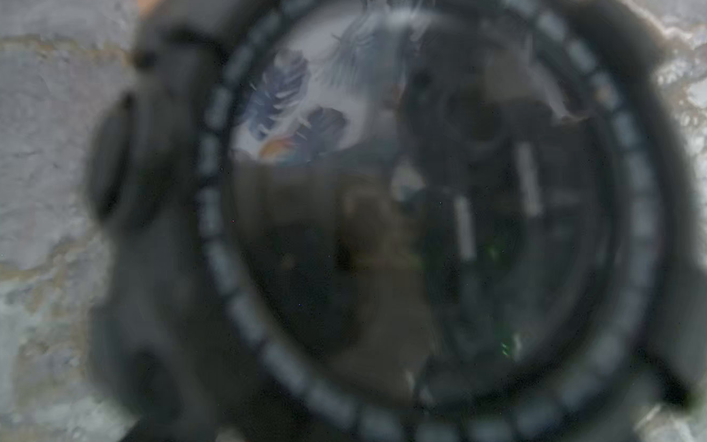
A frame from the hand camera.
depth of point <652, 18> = 10.6 cm
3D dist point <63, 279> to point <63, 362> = 2.0 cm
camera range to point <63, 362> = 9.5 cm
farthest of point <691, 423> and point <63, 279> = point <691, 423>
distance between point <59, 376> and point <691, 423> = 18.9 cm
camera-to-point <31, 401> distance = 9.6 cm
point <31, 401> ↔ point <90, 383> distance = 1.5 cm
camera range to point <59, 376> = 9.6 cm
